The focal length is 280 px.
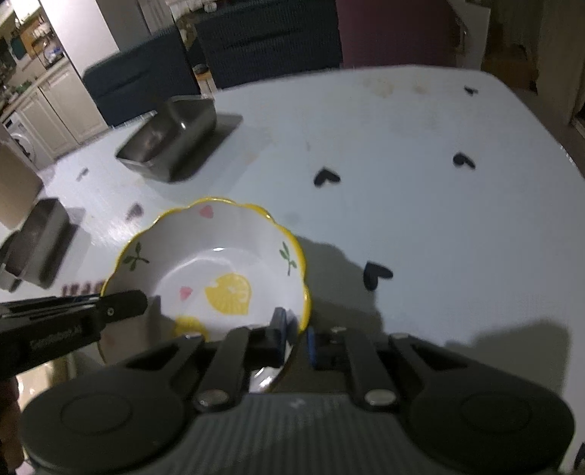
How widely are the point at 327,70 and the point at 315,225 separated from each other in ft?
2.341

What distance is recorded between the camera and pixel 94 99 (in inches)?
27.53

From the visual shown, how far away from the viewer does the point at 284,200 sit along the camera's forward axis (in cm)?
27.0

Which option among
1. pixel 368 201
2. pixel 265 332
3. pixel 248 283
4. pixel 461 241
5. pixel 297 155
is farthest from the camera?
pixel 297 155

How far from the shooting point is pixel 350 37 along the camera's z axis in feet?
4.271

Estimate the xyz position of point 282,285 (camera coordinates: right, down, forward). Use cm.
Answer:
(-0.6, 2.9, 16.5)

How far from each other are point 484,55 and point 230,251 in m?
2.604

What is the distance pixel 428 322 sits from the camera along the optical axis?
184 millimetres

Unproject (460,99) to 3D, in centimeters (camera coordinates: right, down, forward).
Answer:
(24.7, -21.0, 33.0)

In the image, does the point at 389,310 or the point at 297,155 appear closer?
the point at 389,310

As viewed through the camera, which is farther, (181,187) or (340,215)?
(181,187)

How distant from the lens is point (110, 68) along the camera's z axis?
24.47 inches

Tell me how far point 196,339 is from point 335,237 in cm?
17.2

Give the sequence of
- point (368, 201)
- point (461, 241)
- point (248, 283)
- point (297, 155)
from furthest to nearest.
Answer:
point (297, 155) > point (368, 201) > point (461, 241) > point (248, 283)

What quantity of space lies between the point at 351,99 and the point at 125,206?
331 millimetres

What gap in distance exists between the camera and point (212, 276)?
189 mm

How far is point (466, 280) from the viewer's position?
195mm

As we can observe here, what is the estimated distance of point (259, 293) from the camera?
175 mm

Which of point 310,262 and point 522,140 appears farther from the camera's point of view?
point 522,140

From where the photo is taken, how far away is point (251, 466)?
35 mm

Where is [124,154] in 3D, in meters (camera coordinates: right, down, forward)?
(-0.228, -0.115, 0.322)

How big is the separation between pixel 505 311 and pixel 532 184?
17.0 cm

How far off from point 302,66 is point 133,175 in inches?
24.56
